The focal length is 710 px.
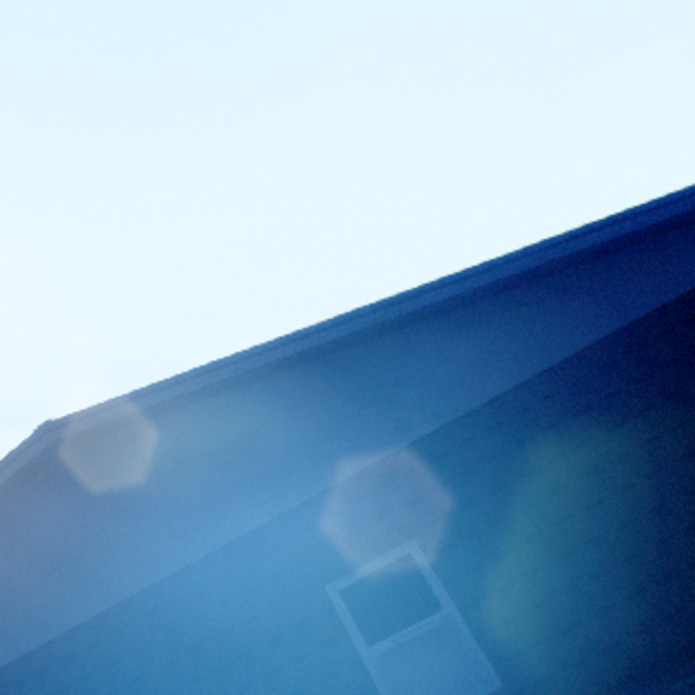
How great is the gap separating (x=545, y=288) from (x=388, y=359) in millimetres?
1821

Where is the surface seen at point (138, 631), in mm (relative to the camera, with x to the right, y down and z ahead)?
(-2248, 3077, 7040)

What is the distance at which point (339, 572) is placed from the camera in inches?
280

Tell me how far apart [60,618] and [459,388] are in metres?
5.11

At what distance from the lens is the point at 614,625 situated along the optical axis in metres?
6.59

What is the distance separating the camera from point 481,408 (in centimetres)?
781

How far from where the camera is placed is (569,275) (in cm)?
844

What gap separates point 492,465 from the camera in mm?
7482

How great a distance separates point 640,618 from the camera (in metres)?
6.60

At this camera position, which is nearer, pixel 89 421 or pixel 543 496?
pixel 543 496

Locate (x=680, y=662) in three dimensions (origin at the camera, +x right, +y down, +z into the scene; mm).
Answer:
(2883, 2798, 6376)

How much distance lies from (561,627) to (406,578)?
5.29m

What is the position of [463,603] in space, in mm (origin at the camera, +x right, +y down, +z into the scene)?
(1116, 2503, 6829)

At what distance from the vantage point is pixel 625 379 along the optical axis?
7762mm

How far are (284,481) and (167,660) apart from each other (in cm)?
231

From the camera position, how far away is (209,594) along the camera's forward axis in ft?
23.5

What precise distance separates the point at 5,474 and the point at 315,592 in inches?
152

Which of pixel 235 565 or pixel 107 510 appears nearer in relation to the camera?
pixel 235 565

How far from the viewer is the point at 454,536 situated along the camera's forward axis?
7.16m

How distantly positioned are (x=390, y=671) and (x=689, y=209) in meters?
11.8

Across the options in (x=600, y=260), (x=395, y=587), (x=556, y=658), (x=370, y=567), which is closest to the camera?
(x=556, y=658)

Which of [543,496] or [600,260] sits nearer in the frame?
[543,496]

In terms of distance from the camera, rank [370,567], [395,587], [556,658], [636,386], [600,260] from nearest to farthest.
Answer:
[556,658] < [370,567] < [636,386] < [600,260] < [395,587]
